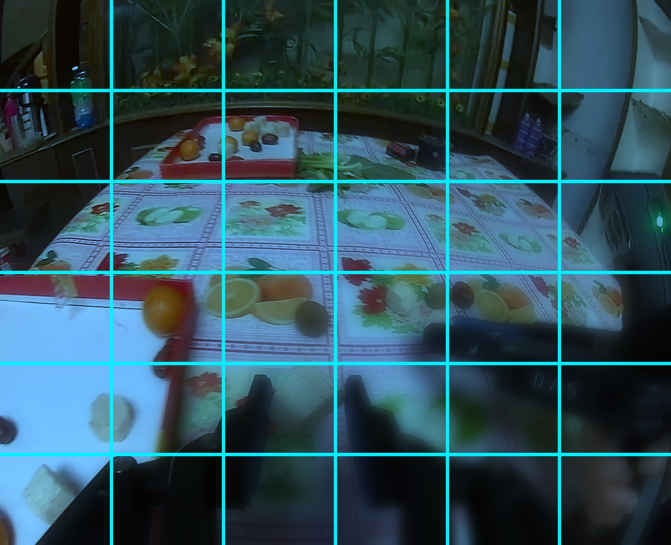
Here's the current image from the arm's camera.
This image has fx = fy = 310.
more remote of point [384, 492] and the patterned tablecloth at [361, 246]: the patterned tablecloth at [361, 246]
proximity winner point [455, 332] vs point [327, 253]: point [455, 332]
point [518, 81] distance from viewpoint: 1.192 meters
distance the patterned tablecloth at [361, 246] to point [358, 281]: 0.056 meters
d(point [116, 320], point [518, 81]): 1.872 meters
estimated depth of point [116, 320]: 0.188 meters
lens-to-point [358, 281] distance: 0.275 meters
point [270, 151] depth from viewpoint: 0.502 meters
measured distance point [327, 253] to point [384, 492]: 0.253 meters
